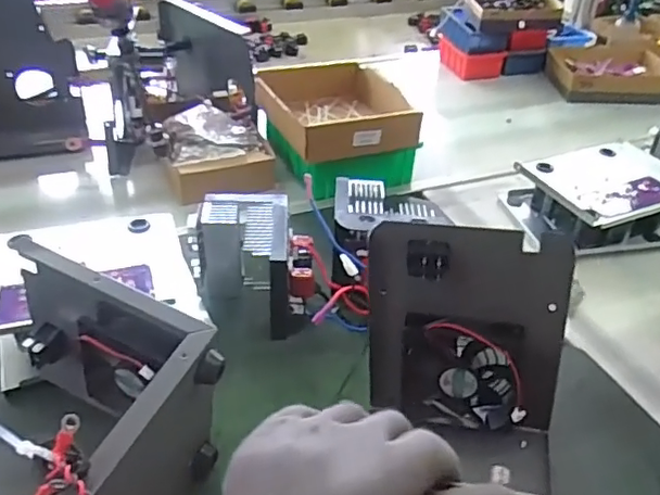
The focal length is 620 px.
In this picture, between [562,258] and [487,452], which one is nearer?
[562,258]

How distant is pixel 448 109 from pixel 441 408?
88.7 cm

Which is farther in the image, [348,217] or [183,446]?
[348,217]

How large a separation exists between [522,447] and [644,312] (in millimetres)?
285

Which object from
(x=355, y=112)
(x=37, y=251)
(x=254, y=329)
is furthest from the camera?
(x=355, y=112)

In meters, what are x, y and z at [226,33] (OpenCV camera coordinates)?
(-0.160, -0.332, 0.952)

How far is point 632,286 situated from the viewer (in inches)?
28.51

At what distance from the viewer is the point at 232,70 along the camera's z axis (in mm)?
994

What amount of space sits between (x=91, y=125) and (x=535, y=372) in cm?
80.6

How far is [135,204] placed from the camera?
942 millimetres

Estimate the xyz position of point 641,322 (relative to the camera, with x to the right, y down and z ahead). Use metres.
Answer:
(0.342, 0.083, 0.677)

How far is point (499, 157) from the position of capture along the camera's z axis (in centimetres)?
126.9

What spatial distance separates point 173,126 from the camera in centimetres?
88.2

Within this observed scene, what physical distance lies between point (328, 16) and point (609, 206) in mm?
1242

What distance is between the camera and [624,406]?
577mm

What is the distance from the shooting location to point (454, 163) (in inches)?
51.73

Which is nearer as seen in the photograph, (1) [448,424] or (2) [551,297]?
(2) [551,297]

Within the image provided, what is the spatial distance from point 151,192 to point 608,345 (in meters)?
0.677

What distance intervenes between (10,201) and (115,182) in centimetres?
19.2

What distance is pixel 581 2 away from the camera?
4.519ft

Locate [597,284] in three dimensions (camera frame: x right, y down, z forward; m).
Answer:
(0.319, 0.045, 0.733)

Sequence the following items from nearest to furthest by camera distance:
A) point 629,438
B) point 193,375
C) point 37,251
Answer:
point 193,375 < point 37,251 < point 629,438

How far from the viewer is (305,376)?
59.0 cm
